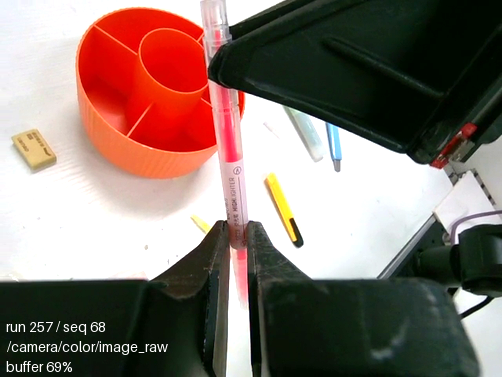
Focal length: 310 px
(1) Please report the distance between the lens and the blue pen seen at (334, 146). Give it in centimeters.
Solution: Roughly 47.8 centimetres from the viewpoint.
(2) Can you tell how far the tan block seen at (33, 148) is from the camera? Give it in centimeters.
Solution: Around 28.0 centimetres.
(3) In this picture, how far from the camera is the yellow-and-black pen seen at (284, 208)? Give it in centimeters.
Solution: Looks like 39.9 centimetres.
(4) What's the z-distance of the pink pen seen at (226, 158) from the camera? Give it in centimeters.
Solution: Depth: 12.5 centimetres.
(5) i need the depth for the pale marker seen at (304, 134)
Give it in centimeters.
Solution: Looks like 45.5 centimetres.
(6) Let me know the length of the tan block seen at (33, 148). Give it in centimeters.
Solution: It comes to about 3.6 centimetres.
